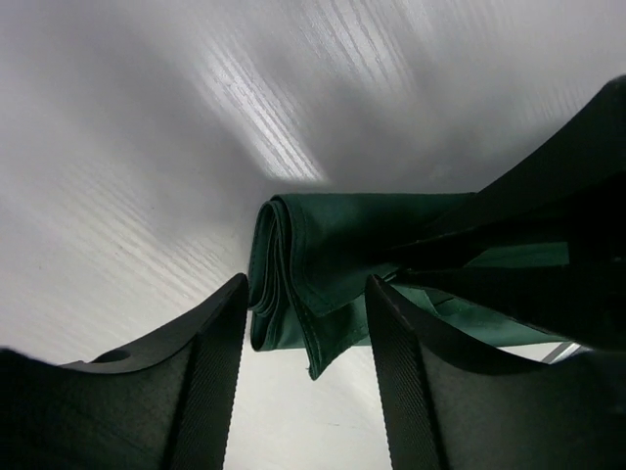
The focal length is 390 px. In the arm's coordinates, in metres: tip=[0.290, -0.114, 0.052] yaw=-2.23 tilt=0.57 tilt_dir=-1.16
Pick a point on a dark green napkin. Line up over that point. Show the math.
Dark green napkin: pixel (318, 244)
Spot straight below the gripper: (300, 275)
Error right in the image ~ 0.009 m
Error up in the image ~ 0.011 m
Image right, in the arm's axes = (cos(yaw), sin(yaw)) = (cos(-2.23), sin(-2.23)) = (-0.612, -0.790)
Image up, in the arm's axes = (-sin(yaw), cos(yaw)) = (0.790, -0.612)
Move = error right * image right + error up * image up = 0.009 * (-0.612, -0.790) + 0.011 * (0.790, -0.612) = (0.003, -0.014) m
Goal = tip + move = (0.290, -0.114) + (0.003, -0.014) = (0.293, -0.128) m
Length of the move = sqrt(0.003**2 + (-0.014)**2) = 0.014 m
Lined up before moving (within 0.02 m)? 0.014 < 0.02, so yes
